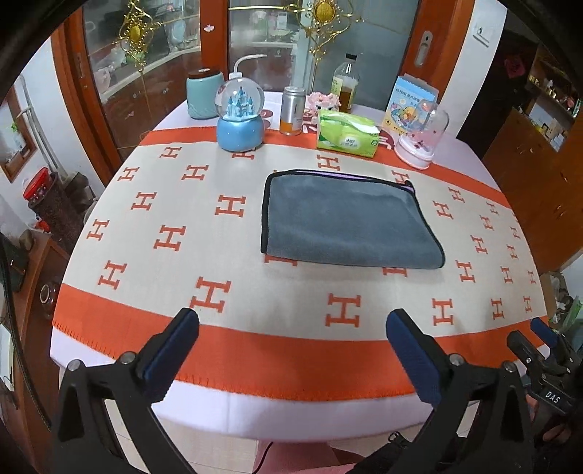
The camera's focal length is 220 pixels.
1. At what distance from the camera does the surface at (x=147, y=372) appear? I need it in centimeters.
6.0 cm.
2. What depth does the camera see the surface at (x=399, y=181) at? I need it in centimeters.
43.8 cm.
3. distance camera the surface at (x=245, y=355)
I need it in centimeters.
23.9 cm.
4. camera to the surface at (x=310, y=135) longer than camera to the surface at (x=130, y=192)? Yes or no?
Yes.
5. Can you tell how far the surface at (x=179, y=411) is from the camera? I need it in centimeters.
19.0 cm.
